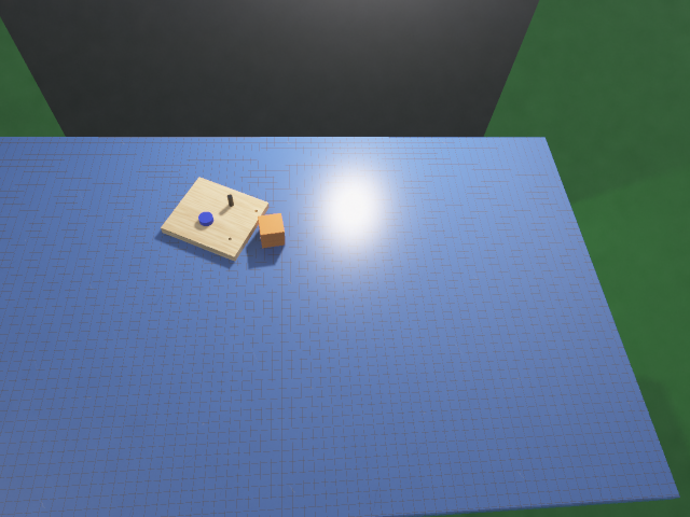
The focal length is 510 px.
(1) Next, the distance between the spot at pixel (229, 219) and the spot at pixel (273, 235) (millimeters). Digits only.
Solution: 100
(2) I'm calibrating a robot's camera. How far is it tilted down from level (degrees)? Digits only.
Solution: 58
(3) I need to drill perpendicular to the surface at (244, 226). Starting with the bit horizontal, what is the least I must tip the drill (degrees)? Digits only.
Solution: 89
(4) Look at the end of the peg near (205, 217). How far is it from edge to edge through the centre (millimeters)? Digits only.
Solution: 26
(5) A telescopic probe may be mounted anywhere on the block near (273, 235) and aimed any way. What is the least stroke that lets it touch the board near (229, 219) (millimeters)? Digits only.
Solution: 6
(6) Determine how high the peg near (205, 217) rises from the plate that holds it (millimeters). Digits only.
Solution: 11
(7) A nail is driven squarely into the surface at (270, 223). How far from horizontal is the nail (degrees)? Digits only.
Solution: 90
